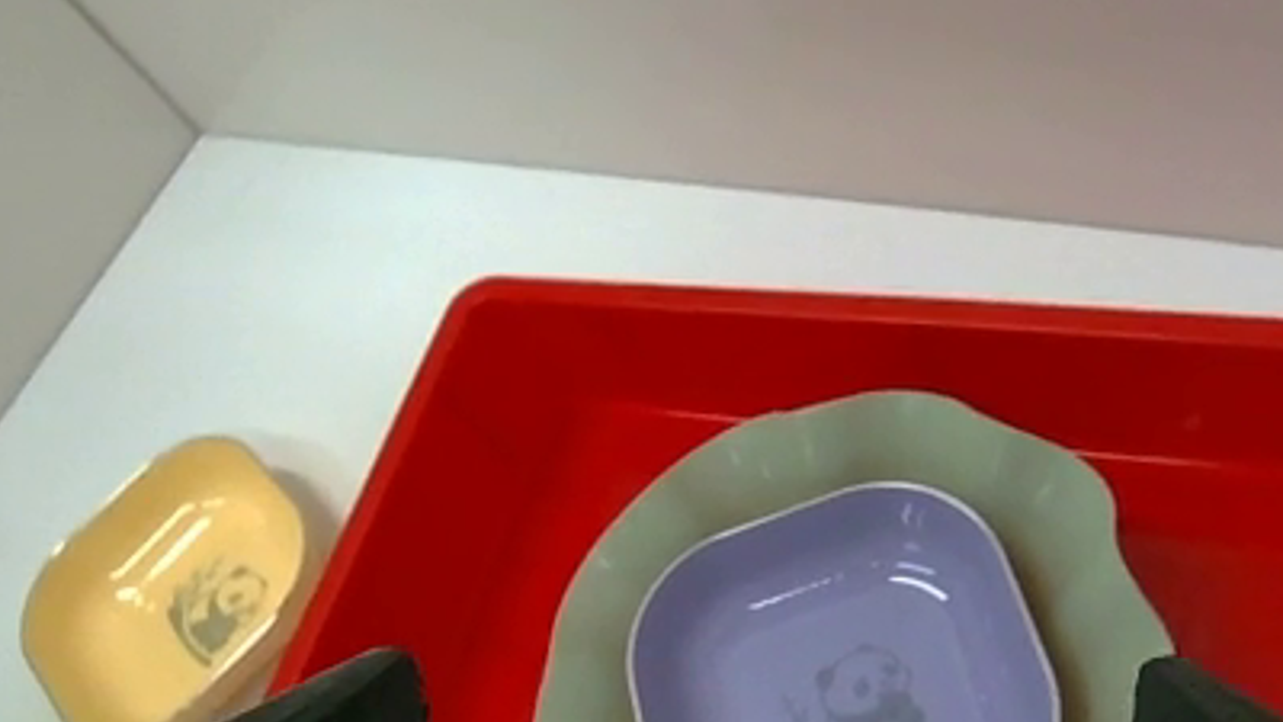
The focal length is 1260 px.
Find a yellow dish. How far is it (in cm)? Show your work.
Location: (155, 611)
Opposite edges: (59, 704), (283, 492)
Size in pixels = sqrt((283 - 59)^2 + (704 - 492)^2) = 308 px
Real size: about 14.9 cm
Distance = focal length * real size / size in pixels = 1260 * 14.9 / 308 = 61.0 cm
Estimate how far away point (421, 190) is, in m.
0.728
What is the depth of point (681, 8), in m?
0.542
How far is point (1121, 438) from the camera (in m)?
0.501
